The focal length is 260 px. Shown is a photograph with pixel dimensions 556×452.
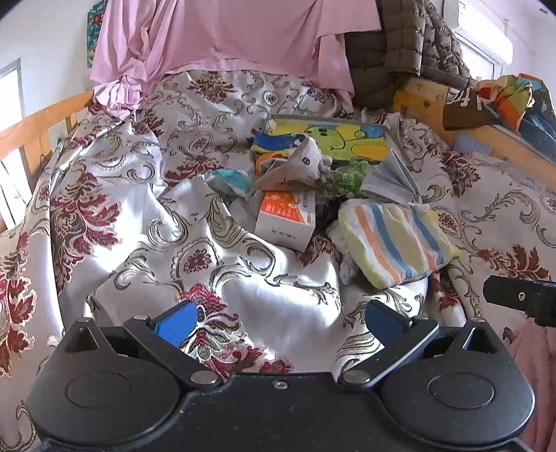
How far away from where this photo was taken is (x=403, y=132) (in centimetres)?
63.7

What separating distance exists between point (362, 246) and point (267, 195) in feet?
0.516

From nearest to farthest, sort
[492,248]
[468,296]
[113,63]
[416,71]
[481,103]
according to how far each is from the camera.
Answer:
[468,296] → [492,248] → [481,103] → [416,71] → [113,63]

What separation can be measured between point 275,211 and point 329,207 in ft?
0.266

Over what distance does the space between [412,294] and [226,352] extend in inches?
8.48

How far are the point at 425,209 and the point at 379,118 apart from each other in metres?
0.572

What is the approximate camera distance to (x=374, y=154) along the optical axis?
61.9 cm

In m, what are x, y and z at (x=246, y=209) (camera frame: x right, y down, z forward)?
(-0.056, -0.049, 0.414)

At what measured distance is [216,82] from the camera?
737mm

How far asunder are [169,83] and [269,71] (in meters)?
0.367

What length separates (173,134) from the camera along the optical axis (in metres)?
0.609

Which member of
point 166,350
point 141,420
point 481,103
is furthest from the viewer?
point 481,103

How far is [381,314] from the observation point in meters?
0.116

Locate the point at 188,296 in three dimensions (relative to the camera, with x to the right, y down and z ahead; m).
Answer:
(-0.079, 0.047, 0.209)

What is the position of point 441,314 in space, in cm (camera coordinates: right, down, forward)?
(19.4, 9.0, 26.2)

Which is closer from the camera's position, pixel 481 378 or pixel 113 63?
pixel 481 378

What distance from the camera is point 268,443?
40mm

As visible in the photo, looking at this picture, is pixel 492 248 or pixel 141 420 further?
pixel 492 248

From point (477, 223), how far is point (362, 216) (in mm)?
294

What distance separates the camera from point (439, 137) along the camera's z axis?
0.640m

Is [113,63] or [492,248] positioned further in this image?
[113,63]

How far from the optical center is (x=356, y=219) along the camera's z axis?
330mm

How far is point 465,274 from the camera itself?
301 mm
